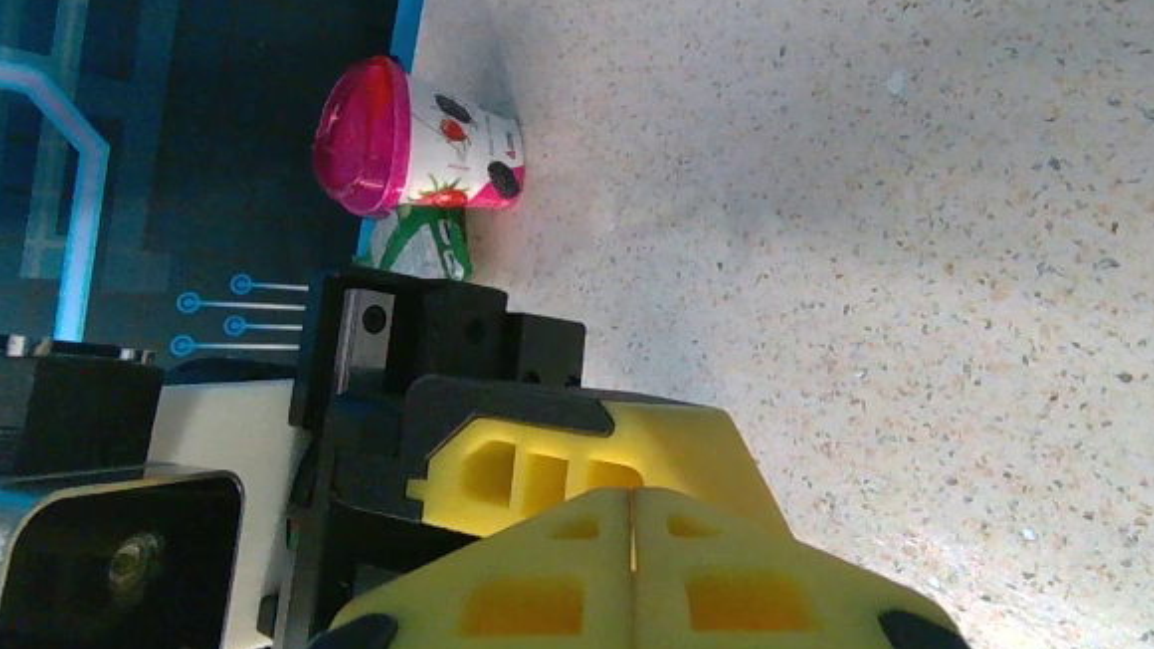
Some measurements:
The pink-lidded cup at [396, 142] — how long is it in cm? Approximately 13cm.
